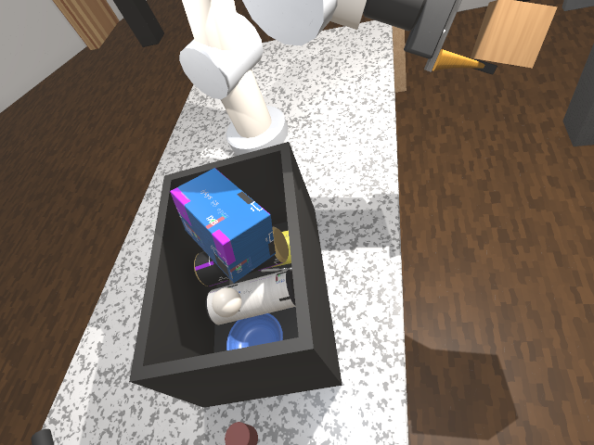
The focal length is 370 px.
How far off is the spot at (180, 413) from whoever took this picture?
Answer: That's 52.3 centimetres.
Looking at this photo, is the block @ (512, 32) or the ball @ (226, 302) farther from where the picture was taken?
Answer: The ball is deeper.
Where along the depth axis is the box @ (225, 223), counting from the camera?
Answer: 42.7 centimetres.
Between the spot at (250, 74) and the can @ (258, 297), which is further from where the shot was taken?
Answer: The spot at (250, 74), it's more distant.
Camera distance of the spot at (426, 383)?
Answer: Maybe 101.9 centimetres.
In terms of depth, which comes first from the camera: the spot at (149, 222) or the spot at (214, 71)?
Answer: Looks like the spot at (214, 71).
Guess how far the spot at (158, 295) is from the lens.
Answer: I'd say 45.1 centimetres.
